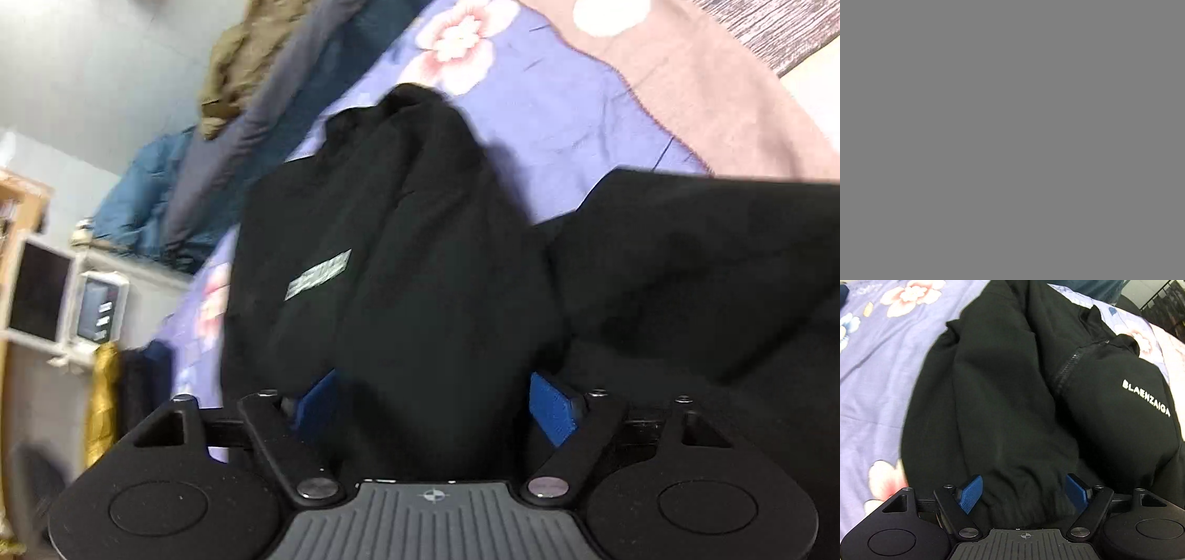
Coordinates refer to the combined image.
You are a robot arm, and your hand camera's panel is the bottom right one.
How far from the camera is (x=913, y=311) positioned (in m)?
0.327

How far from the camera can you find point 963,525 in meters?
0.065

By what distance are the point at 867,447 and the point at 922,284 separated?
0.421 metres

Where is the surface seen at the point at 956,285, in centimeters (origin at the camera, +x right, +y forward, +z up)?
(-14.5, 37.2, 33.9)

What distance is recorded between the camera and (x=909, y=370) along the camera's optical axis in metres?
0.285

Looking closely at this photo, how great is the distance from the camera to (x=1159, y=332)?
0.462 metres

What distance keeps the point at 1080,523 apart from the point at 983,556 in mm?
40

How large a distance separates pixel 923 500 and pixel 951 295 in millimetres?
440

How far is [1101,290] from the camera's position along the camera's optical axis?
0.726m

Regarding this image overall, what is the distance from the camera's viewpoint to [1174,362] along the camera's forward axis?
421 mm

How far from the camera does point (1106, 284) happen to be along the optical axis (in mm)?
673

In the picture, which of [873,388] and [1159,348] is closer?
[873,388]

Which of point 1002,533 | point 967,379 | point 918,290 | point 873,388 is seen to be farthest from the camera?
point 918,290

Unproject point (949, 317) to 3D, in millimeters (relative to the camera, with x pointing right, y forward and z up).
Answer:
(-131, 334, 210)

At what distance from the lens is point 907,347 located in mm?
298

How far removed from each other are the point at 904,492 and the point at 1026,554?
0.073m

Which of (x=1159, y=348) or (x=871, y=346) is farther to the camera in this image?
(x=1159, y=348)
